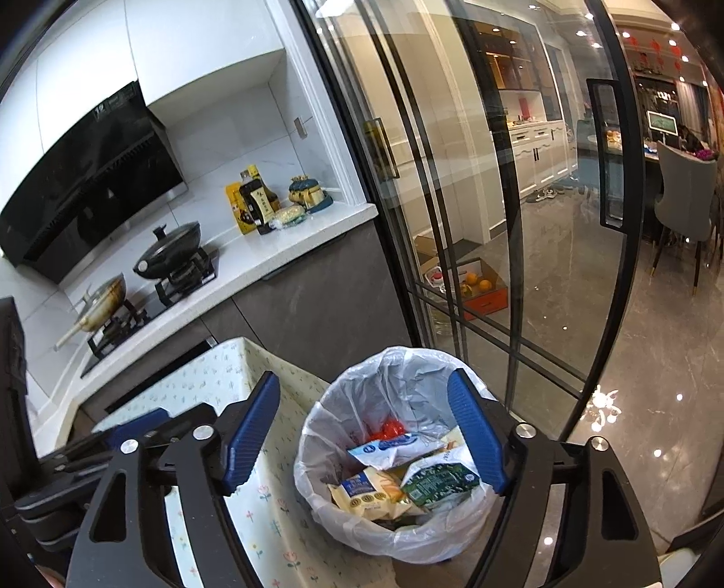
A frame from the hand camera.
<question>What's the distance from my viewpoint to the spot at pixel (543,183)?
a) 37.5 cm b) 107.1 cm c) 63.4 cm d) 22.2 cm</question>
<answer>a</answer>
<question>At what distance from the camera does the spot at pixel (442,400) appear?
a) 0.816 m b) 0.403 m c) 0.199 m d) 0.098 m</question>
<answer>b</answer>
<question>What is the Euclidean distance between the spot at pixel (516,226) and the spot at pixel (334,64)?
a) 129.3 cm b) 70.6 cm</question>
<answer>b</answer>
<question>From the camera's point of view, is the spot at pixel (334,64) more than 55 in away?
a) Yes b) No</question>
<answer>b</answer>
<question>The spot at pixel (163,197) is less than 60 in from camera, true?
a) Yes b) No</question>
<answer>a</answer>
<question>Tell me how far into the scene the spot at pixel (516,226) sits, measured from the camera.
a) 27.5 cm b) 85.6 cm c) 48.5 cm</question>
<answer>c</answer>
